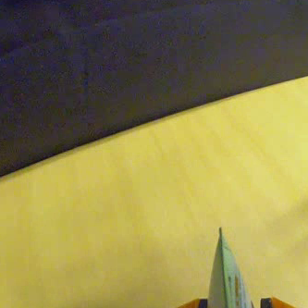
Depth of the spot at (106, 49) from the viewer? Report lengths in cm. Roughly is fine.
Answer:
36 cm
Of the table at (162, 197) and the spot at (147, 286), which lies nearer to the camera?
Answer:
The spot at (147, 286)
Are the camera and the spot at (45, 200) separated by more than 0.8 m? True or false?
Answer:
False
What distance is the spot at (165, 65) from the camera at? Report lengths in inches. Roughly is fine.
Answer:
17 in
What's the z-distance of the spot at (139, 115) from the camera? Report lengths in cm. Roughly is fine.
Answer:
50 cm
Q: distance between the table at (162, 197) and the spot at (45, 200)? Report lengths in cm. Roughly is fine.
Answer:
19 cm
